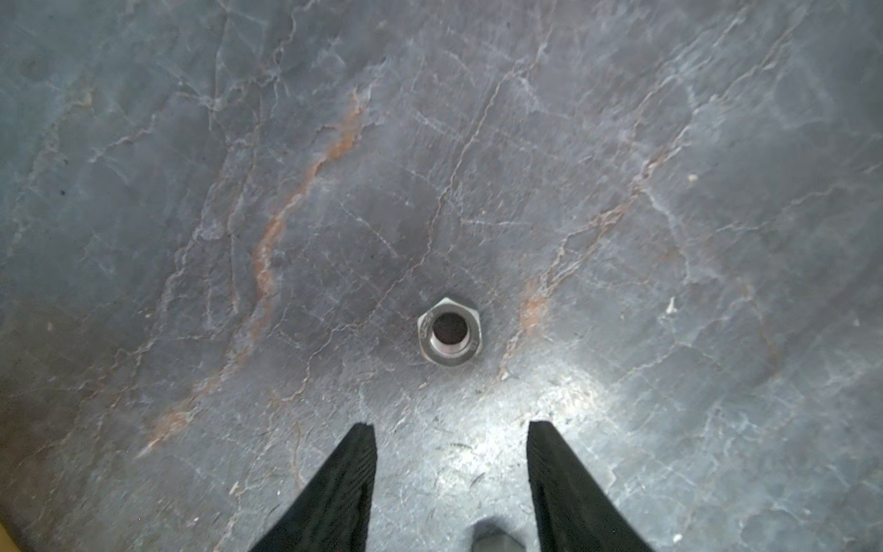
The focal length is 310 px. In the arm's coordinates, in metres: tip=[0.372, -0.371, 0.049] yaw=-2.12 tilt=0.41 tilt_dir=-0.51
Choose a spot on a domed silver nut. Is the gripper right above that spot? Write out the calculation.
Domed silver nut: pixel (449, 324)
Spot straight below the gripper: (446, 389)
Gap right in the picture ≈ 0.002 m
Gap up in the picture ≈ 0.026 m
Picture right, in the arm's axes = (cos(yaw), sin(yaw)) = (cos(-2.12), sin(-2.12)) = (-0.522, -0.853)
Picture up, in the arm's axes = (-sin(yaw), cos(yaw)) = (0.853, -0.522)
Move = gap right * picture right + gap up * picture up = 0.002 * (-0.522, -0.853) + 0.026 * (0.853, -0.522) = (0.021, -0.015) m
New position = tip + move = (0.372, -0.371) + (0.021, -0.015) = (0.393, -0.386) m
Distance to move = sqrt(0.021^2 + (-0.015)^2) = 0.026 m
Lined up (within 0.02 m)? 0.026 >= 0.02, so no
